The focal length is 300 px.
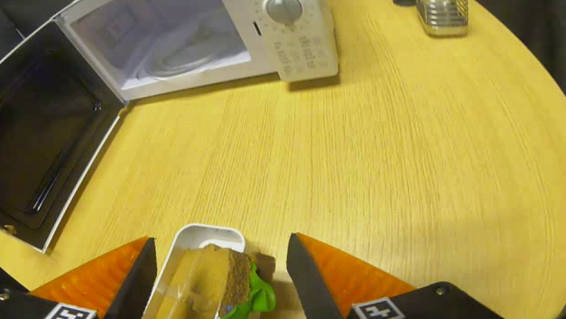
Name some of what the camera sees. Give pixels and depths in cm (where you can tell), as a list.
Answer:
- clear square glass (440,1)
- small white tray (212,233): 26.0 cm
- round wooden table (402,150): 29.2 cm

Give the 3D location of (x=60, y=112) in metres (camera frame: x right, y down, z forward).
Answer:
(-0.341, -0.076, 0.357)

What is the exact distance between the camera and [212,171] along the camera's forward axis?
34.8 centimetres

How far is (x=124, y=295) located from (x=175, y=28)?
601 mm

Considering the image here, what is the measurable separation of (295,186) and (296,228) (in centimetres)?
5.1

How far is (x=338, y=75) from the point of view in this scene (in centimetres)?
37.7

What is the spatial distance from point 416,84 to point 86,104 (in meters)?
0.504

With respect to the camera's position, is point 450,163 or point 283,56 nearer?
point 450,163

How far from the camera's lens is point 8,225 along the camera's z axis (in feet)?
0.852

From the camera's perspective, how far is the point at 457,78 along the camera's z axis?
0.316 m

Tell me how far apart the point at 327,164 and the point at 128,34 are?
1.519 ft

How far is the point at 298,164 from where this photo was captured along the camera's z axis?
0.321m

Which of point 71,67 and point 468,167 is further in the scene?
point 71,67

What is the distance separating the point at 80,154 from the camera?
0.399 metres

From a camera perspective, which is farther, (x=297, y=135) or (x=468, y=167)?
(x=297, y=135)

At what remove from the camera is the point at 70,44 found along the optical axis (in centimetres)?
35.6

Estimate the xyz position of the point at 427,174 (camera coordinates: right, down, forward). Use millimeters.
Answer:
(144, 21, 269)

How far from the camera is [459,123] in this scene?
28.4cm
